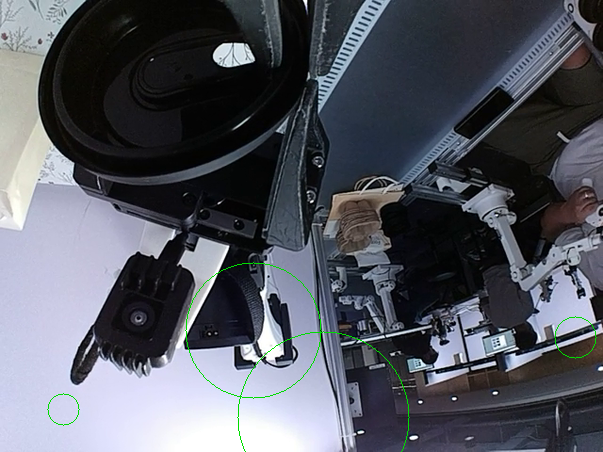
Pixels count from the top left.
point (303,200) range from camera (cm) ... 13.7
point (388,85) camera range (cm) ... 56.5
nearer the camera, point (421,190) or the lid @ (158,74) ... lid @ (158,74)
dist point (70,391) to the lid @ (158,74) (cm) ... 75.7
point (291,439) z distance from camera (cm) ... 66.9
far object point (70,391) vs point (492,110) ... point (492,110)
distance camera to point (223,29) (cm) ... 9.7
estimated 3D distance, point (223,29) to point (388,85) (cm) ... 54.8
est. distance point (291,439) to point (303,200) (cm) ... 75.0
